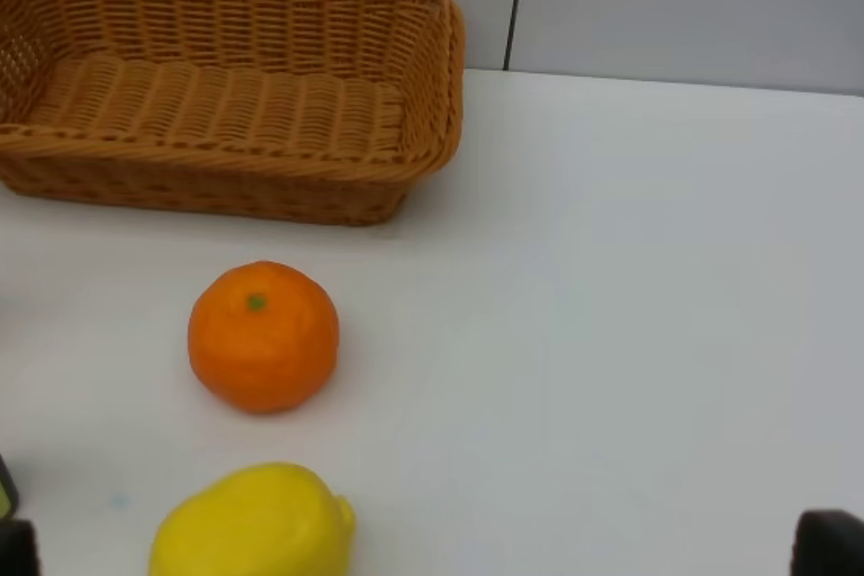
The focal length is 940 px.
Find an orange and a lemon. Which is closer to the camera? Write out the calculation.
Orange: at (263, 324), depth: about 43.8 cm
Lemon: at (251, 556), depth: about 35.5 cm
Depths: 35.5 < 43.8
Closer: lemon
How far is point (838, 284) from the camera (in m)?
0.55
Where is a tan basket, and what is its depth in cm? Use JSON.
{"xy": [100, 82], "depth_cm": 63.2}
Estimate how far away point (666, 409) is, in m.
0.48
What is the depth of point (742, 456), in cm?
45.8
